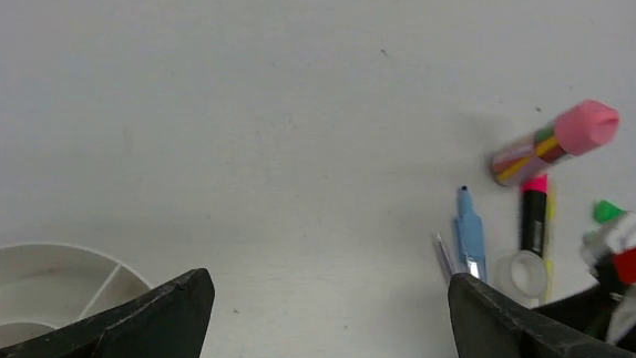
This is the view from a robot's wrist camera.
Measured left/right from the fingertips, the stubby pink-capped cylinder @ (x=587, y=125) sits 0.209 m right.
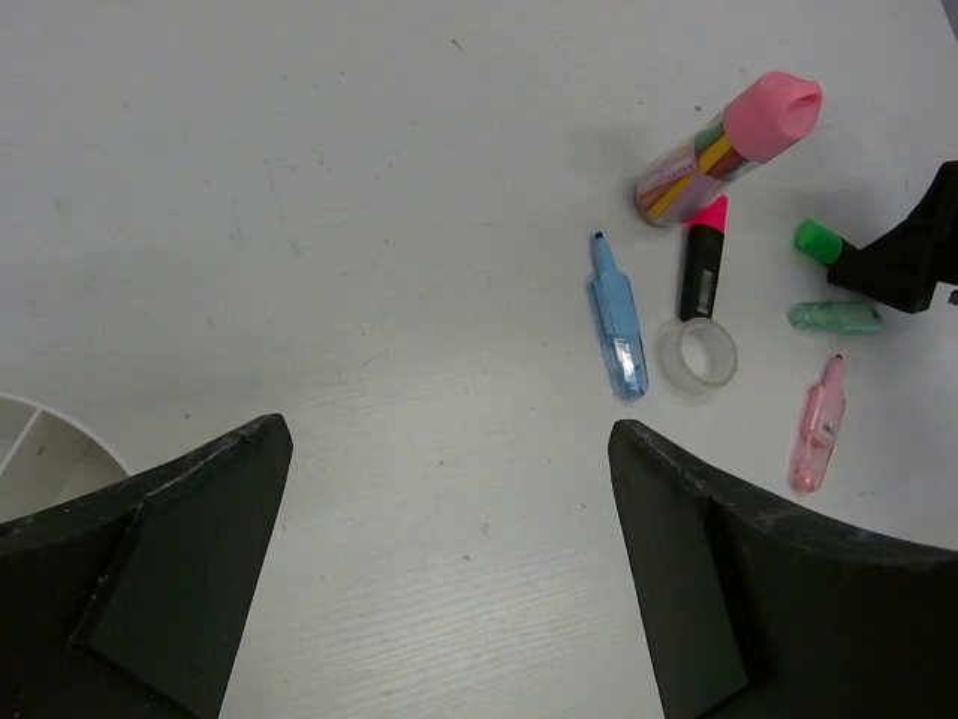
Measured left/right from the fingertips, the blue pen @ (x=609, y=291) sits 0.098 m right.
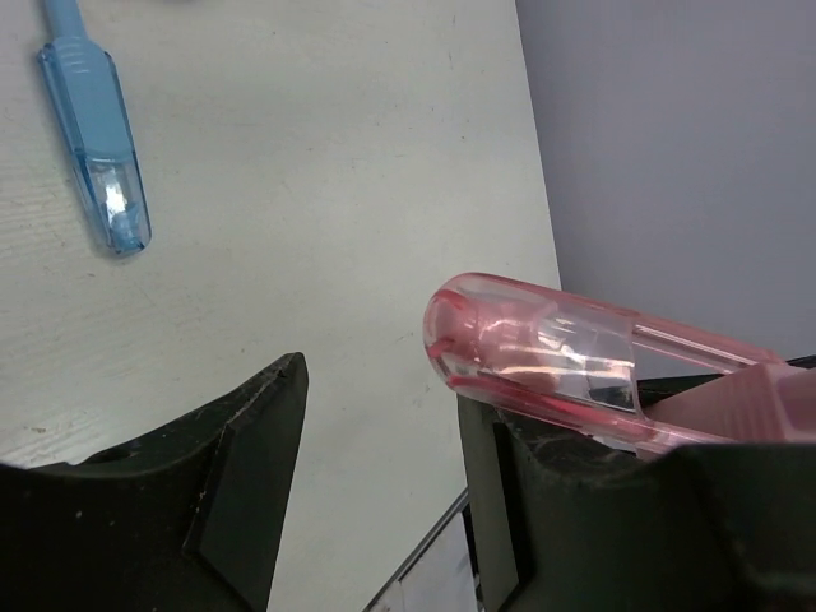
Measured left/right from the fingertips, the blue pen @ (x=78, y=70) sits 0.122 m left.
